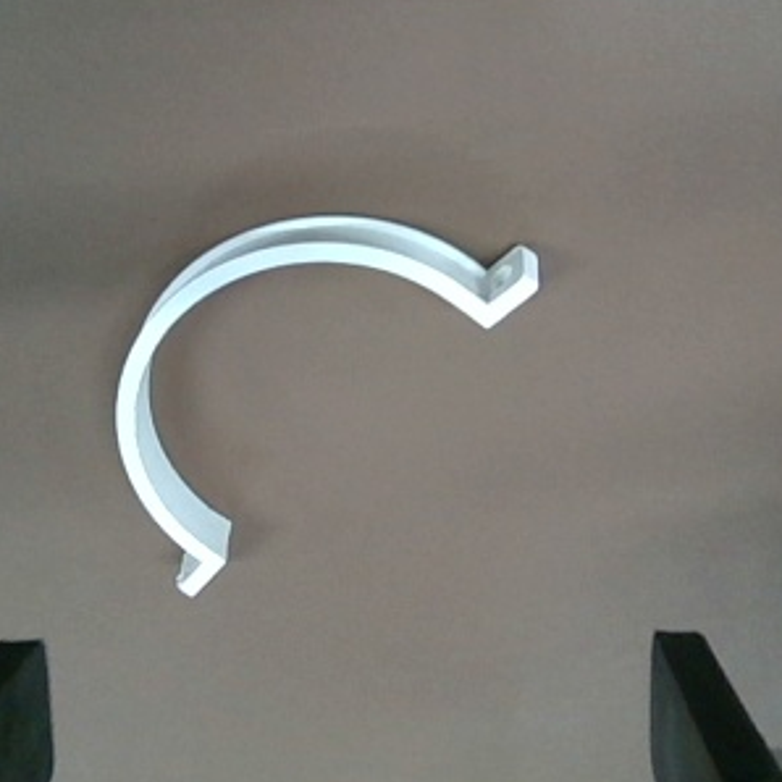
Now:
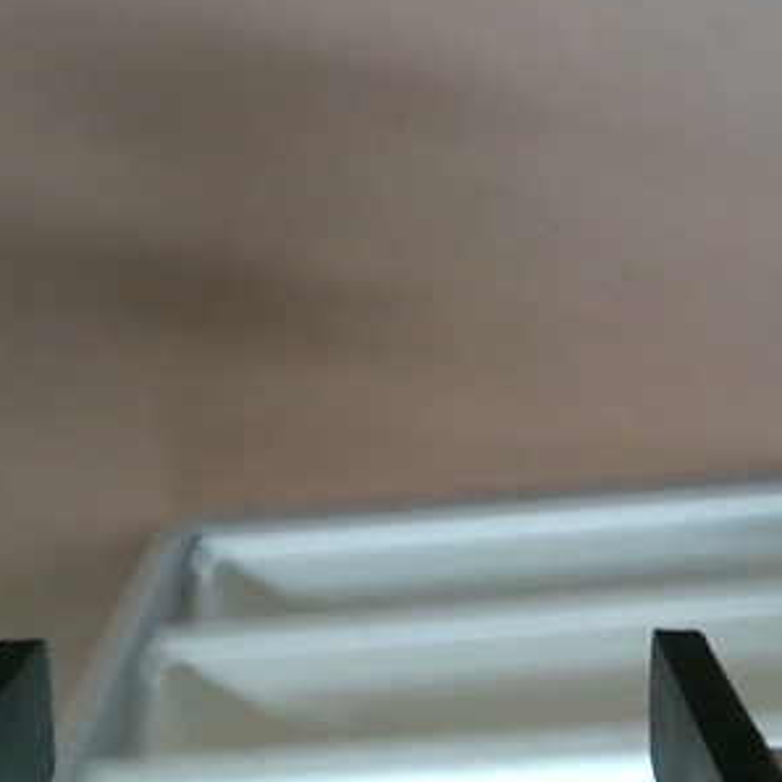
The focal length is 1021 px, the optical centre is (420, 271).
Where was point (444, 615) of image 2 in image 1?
out of view
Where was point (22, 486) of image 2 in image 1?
out of view
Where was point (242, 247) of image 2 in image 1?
out of view
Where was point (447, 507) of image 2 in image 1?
out of view
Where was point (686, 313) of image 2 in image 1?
out of view
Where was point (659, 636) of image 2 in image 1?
on the gripper
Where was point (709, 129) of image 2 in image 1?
out of view
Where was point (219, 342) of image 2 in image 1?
out of view
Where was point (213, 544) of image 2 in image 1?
out of view
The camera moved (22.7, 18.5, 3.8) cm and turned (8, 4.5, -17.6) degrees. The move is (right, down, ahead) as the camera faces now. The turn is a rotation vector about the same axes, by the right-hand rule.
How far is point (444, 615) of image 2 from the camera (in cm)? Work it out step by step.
In image 1: out of view, so can't triangulate
Depth by eye ≈ 33.8 cm
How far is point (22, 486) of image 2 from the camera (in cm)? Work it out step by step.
In image 1: out of view, so can't triangulate
Depth by eye ≈ 40.9 cm
